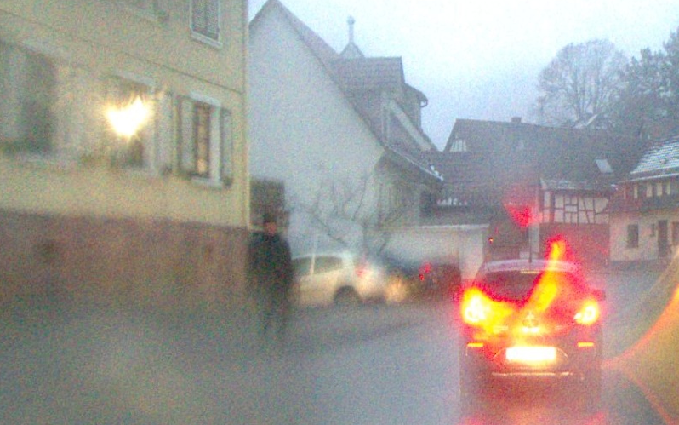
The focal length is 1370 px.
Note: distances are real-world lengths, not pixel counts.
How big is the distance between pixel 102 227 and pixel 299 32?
2456 centimetres

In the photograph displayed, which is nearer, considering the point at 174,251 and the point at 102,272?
the point at 102,272

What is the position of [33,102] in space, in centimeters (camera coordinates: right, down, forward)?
(-489, -168, 2326)

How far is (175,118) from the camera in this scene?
27007 mm

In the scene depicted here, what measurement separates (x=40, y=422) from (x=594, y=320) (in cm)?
575

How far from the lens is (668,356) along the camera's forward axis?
1257 cm

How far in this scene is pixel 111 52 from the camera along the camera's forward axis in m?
24.6

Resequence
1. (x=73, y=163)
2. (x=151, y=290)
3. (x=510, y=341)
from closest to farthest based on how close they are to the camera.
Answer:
(x=510, y=341) → (x=73, y=163) → (x=151, y=290)

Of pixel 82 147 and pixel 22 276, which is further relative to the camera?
pixel 82 147

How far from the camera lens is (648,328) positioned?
41.5ft

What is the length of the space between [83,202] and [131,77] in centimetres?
278

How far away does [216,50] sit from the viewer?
94.8 feet

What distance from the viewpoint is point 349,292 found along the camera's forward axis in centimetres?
3417

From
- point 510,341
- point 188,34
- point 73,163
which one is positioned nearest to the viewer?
point 510,341

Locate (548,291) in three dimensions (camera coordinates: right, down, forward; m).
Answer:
(2.23, 0.81, 14.58)

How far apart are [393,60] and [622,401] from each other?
36.3 metres

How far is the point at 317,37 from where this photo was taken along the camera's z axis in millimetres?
47729

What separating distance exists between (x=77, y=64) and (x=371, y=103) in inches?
1027

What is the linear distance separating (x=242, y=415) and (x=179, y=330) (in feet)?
28.8

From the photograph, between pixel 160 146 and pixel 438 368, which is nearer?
pixel 438 368

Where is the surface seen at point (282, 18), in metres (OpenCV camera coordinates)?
(-1.91, -6.33, 48.04)

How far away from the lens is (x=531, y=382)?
1446cm

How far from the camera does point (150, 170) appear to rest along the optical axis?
26.1 metres
